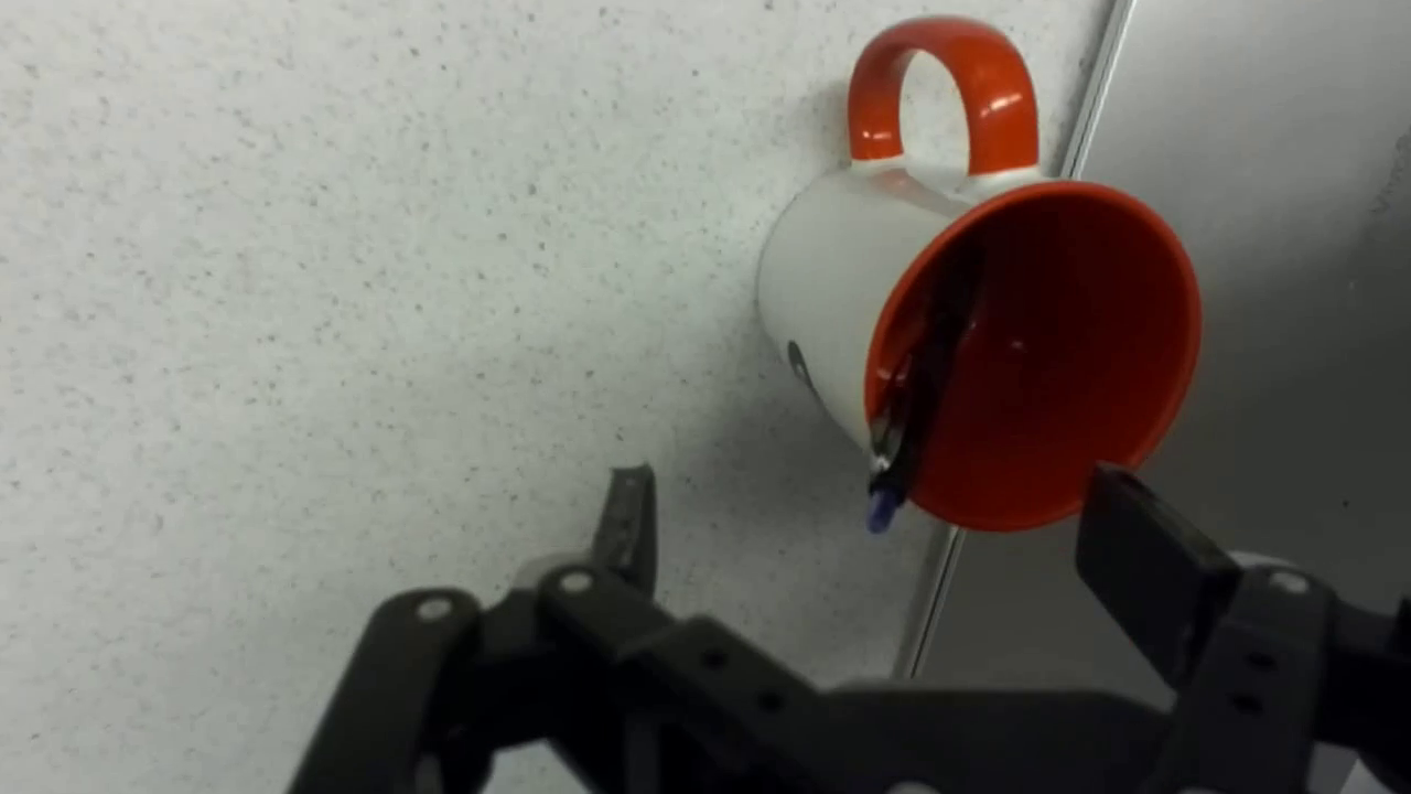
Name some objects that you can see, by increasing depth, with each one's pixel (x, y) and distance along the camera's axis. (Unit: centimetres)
1. black pen: [901, 432], 17.4 cm
2. white and orange mug: [1080, 346], 21.9 cm

